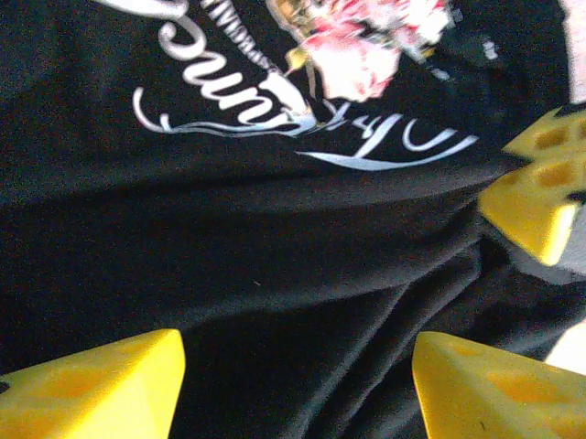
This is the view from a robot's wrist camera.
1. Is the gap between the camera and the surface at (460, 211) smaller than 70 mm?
Nope
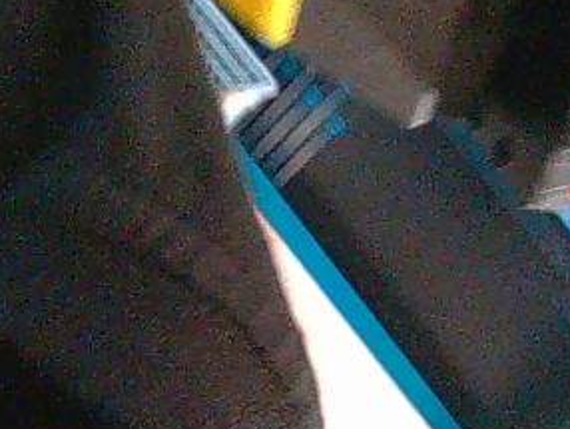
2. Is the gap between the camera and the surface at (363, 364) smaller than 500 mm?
Nope
